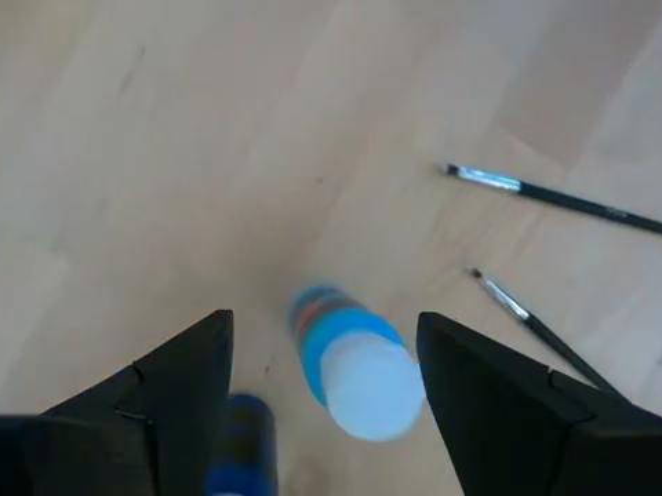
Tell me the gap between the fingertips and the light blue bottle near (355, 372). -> 1.9 cm
